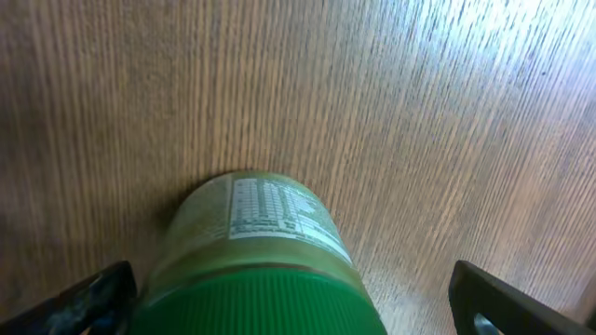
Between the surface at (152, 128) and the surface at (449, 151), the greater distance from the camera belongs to the surface at (449, 151).
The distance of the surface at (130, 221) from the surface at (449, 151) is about 0.138 m.
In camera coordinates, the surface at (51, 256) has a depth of 0.122 m.
